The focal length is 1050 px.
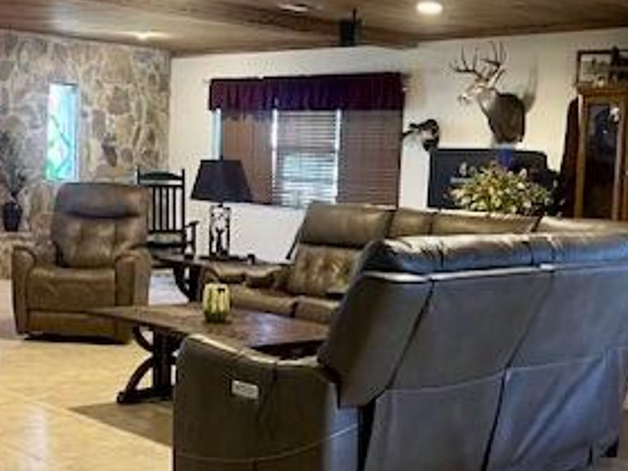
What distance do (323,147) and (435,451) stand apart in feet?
21.3

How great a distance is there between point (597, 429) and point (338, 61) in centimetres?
600

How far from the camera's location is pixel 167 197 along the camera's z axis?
1083 cm

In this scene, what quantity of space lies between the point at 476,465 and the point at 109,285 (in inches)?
139

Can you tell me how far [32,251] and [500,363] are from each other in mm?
4045

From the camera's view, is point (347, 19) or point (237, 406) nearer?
point (237, 406)

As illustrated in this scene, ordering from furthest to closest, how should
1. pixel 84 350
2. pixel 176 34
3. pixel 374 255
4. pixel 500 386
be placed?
pixel 176 34, pixel 84 350, pixel 500 386, pixel 374 255

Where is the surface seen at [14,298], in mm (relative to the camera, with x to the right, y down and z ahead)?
(-1924, 405, 6707)

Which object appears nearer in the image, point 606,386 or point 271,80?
point 606,386

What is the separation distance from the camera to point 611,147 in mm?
7233

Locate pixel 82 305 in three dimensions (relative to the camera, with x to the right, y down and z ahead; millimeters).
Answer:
(-1456, 438, 6564)

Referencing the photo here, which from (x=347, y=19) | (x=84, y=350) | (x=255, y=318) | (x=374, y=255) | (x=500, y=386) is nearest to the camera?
(x=374, y=255)

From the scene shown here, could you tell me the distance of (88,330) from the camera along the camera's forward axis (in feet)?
21.7

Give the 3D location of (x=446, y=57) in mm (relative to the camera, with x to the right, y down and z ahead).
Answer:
(1099, -1474, 8740)

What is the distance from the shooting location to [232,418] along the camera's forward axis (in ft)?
11.1

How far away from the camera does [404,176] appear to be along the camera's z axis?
9051 mm

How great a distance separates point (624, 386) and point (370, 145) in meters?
5.21

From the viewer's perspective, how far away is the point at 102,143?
420 inches

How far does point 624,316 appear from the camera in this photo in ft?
13.2

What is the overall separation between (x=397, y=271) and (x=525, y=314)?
0.67 meters

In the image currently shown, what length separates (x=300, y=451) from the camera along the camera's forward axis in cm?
316

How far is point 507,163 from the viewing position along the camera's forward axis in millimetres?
8104

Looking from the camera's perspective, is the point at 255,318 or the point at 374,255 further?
the point at 255,318
